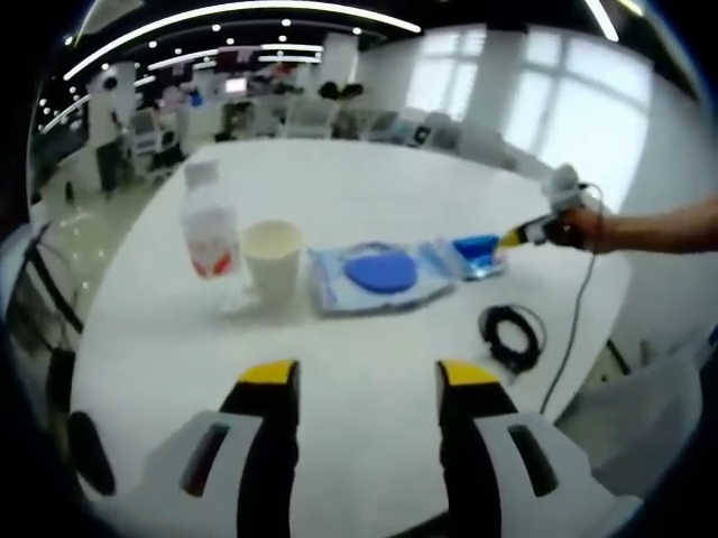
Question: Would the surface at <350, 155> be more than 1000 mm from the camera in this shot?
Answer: no

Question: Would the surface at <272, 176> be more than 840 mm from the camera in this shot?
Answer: no

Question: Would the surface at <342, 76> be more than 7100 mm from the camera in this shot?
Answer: no

